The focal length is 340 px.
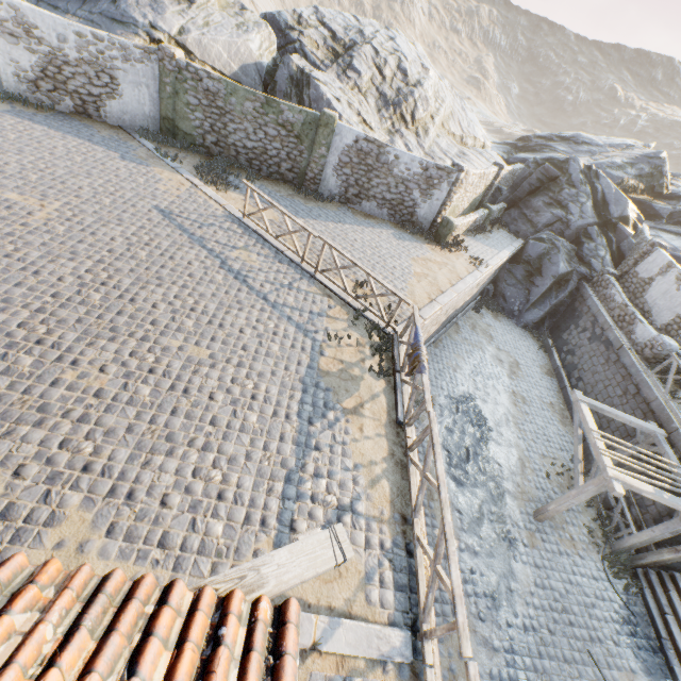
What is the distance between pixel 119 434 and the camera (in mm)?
5582

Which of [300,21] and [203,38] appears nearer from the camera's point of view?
[203,38]

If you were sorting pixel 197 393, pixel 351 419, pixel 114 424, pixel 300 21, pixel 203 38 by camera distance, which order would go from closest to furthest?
pixel 114 424, pixel 197 393, pixel 351 419, pixel 203 38, pixel 300 21

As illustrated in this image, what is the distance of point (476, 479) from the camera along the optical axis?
11.3 m

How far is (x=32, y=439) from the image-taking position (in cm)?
513

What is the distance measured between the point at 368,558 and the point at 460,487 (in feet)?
21.3

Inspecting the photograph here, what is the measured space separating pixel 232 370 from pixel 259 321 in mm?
1735

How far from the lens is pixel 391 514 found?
20.0 feet

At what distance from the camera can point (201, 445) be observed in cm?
588

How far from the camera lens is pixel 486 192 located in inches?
773

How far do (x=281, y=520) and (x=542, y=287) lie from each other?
19.7 meters

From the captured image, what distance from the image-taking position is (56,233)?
8461 millimetres

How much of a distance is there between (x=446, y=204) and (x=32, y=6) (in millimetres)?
16568

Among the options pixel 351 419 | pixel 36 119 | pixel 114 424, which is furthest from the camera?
pixel 36 119

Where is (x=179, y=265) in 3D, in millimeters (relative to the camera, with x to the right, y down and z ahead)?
(-4298, -2000, 9078)

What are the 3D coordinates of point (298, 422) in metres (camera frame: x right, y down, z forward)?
(-0.84, 1.65, 6.81)

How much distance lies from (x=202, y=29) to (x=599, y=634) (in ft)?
81.6

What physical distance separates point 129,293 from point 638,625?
16105mm

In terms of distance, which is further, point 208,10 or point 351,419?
point 208,10

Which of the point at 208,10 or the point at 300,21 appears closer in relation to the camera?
the point at 208,10

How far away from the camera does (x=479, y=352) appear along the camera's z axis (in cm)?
1673

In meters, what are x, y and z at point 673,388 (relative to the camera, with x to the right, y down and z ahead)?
(12.90, 1.88, 13.21)

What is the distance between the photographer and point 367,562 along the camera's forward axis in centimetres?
541
